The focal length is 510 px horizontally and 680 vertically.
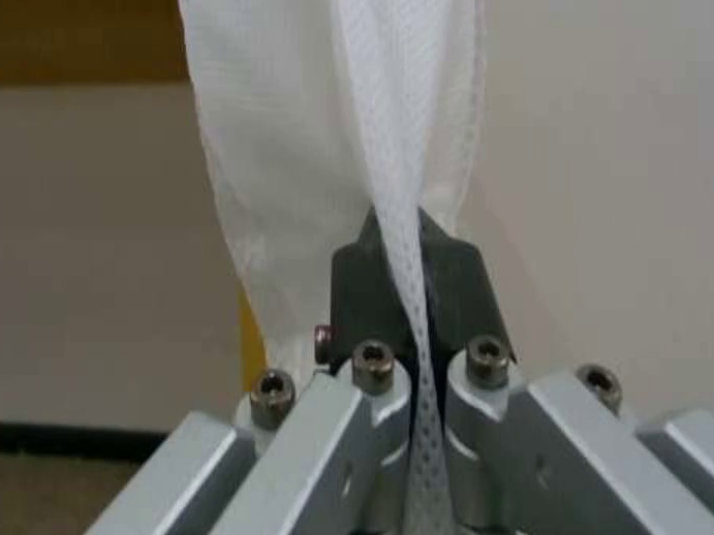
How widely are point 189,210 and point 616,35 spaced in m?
0.759

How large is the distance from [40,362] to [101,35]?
1.791 ft

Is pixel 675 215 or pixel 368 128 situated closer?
pixel 368 128

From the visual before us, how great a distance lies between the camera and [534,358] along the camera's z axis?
2.979 ft

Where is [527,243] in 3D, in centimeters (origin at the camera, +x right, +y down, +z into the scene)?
(29.9, -3.3, 87.8)

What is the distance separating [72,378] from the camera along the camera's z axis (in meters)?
1.022

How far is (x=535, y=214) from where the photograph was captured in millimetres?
867

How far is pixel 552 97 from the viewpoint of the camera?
0.826m

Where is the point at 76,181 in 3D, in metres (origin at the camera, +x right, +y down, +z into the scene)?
(-0.523, -0.122, 0.924)

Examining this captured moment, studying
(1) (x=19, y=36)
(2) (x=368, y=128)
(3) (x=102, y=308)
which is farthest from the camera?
(3) (x=102, y=308)

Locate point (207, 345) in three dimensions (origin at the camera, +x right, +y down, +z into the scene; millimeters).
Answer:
(-287, 112, 969)

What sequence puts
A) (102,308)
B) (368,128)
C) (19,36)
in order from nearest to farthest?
(368,128), (19,36), (102,308)

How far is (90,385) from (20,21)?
0.527m

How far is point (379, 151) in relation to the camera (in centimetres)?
11.8

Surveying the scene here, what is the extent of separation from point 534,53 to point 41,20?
811 millimetres

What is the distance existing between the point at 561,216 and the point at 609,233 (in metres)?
0.081

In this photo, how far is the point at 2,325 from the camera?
102.5 centimetres

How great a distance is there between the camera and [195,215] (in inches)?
35.87

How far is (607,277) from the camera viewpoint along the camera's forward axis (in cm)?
86.8

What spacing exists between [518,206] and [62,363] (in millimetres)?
926

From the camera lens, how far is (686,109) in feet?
2.623

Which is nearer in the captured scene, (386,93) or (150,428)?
(386,93)
